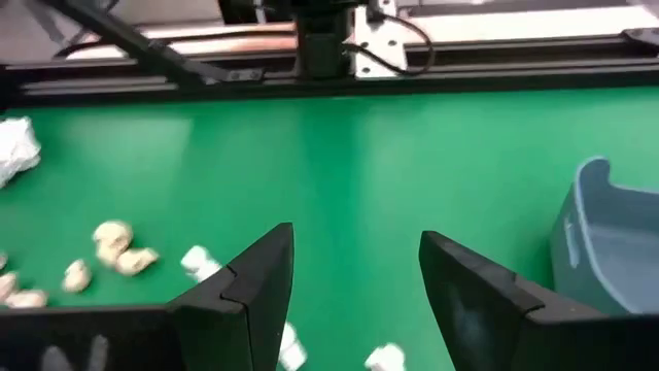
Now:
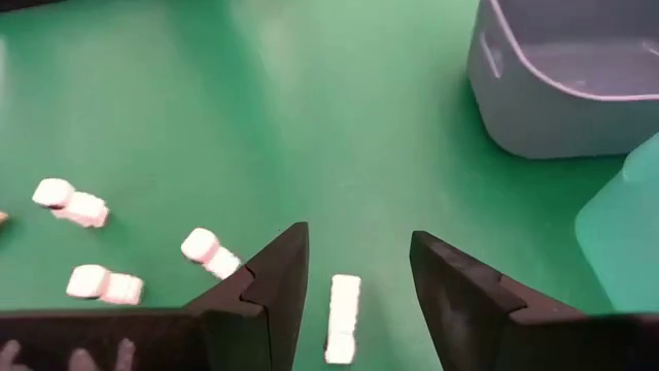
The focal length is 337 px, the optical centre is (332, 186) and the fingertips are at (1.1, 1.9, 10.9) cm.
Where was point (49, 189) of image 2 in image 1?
[192, 255]
